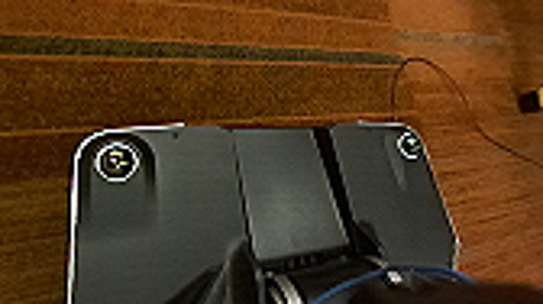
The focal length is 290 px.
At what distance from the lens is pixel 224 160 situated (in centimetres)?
47.9

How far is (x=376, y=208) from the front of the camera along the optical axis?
0.55 metres

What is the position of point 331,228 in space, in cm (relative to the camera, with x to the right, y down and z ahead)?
(10.7, 13.6, 52.6)

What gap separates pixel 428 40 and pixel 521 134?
23.57 inches

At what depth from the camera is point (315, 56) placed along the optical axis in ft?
3.14

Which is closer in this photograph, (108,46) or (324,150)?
(324,150)

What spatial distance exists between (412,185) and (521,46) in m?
1.29

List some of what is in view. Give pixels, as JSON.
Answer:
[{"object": "thin cable", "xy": [460, 92]}]

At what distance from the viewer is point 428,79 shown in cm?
108.9

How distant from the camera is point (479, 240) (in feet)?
3.38

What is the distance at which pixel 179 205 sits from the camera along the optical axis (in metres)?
0.43

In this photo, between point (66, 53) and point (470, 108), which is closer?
point (66, 53)

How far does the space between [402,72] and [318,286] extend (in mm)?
917

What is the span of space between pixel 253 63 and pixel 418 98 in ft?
2.03

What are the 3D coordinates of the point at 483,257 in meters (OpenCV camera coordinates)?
(0.737, 0.366, 1.019)

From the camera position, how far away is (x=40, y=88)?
2.204 ft

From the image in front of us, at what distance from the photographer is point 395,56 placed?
1.02m

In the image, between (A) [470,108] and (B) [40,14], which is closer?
(B) [40,14]
